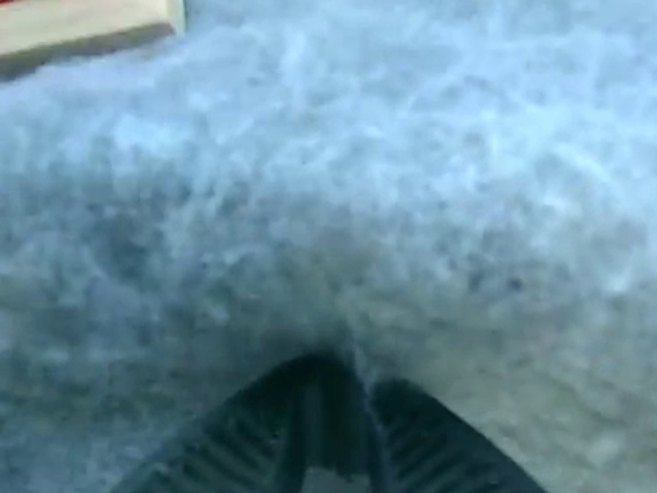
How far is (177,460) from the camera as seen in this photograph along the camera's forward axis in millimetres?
98

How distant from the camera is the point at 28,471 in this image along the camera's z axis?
0.455ft

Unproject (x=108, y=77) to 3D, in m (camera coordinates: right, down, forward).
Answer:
(-0.041, -0.032, 0.141)

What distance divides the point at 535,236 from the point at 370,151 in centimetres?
3.4

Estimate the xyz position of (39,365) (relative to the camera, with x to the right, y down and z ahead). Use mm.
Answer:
(-53, 22, 140)

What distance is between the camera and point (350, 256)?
13.1 centimetres

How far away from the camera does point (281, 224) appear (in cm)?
13.4

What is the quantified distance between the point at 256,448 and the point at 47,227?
6.5 centimetres

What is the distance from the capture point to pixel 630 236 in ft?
0.408

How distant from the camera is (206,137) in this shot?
0.137 meters

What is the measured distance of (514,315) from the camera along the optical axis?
0.414 ft

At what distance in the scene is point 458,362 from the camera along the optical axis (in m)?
0.127

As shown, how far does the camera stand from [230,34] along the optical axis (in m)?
0.138

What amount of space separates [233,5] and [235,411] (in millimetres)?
76

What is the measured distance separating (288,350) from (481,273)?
37 mm

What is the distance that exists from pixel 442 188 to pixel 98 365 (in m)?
0.071

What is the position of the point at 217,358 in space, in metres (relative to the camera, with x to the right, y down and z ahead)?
(-0.020, 0.021, 0.136)
